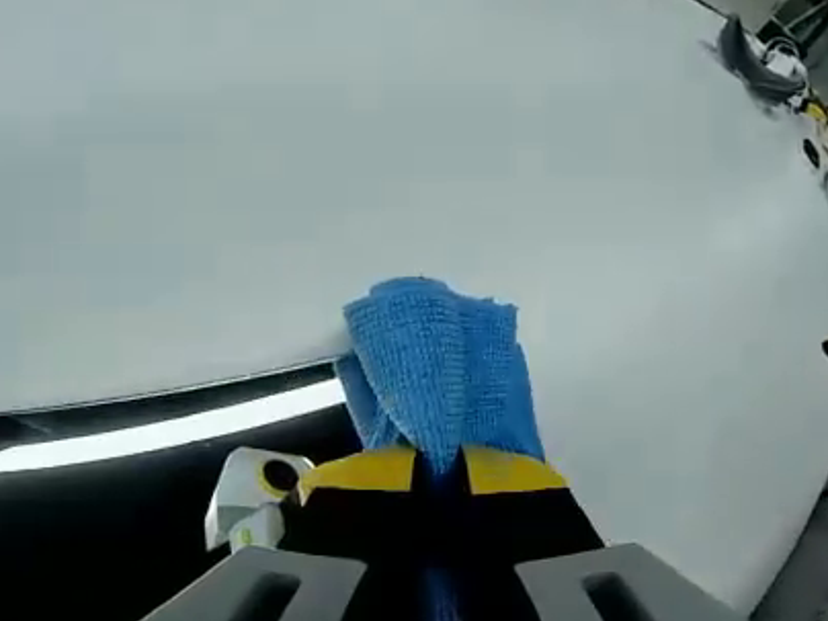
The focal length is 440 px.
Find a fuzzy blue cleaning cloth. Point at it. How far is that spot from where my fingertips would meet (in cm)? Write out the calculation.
Where the fingertips would meet: at (422, 436), depth ≈ 12.4 cm
Fuzzy blue cleaning cloth: at (435, 378), depth ≈ 12.1 cm
Ahead = object depth − fingertip depth = 12.1 − 12.4 = -0.3 cm
Right of the fingertips ≈ 0.4 cm
Down from the fingertips ≈ -1.9 cm
Distance = √(ahead² + right² + down²) = √((-0.3)² + 0.4² + (-1.9)²) = 2.0 cm
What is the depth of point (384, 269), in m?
0.163
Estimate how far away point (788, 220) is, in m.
0.339
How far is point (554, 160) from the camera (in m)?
0.230
